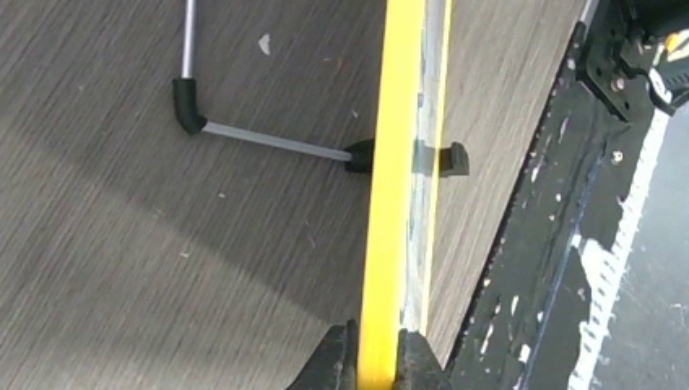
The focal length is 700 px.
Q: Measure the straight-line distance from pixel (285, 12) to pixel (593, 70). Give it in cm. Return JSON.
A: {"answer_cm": 25.7}
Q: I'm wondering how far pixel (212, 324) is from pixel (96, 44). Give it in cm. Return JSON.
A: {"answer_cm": 13.6}
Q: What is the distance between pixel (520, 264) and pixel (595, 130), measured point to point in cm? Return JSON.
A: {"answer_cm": 13.3}
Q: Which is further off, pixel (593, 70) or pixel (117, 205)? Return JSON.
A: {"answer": "pixel (593, 70)"}
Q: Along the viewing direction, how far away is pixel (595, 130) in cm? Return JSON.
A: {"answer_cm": 52.4}
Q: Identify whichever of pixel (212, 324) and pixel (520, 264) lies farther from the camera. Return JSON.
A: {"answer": "pixel (520, 264)"}
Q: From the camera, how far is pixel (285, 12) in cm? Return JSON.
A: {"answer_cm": 37.9}
